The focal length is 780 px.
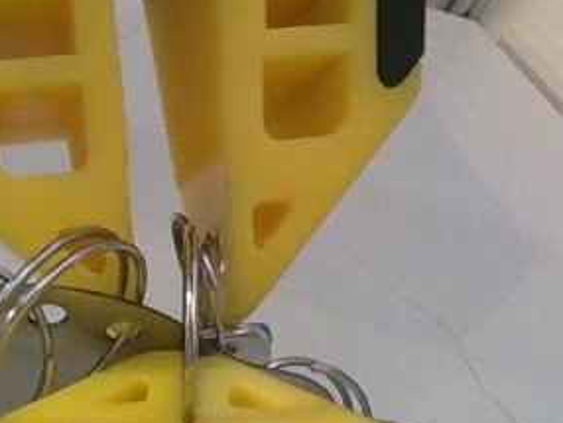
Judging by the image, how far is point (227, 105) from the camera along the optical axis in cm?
9.1

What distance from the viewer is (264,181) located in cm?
9.4

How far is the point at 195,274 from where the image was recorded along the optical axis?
9.9 centimetres

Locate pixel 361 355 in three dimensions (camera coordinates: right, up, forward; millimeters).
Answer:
(35, -65, 371)

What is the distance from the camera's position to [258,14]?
0.089m

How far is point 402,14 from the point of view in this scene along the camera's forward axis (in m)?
0.095

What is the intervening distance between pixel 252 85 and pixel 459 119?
55.1 cm

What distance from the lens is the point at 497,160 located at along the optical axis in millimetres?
595

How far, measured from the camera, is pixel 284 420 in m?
0.079

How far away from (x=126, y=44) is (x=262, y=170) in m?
0.402

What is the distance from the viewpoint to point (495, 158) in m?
0.596

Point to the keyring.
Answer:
[197,272]

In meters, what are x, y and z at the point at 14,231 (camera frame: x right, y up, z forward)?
(-0.030, -0.002, 0.085)

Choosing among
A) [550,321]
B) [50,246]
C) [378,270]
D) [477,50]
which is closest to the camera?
[50,246]

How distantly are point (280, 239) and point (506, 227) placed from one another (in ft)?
1.485

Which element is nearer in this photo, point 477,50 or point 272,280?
point 272,280

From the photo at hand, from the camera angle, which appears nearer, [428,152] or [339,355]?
[339,355]

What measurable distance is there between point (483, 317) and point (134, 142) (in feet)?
0.685
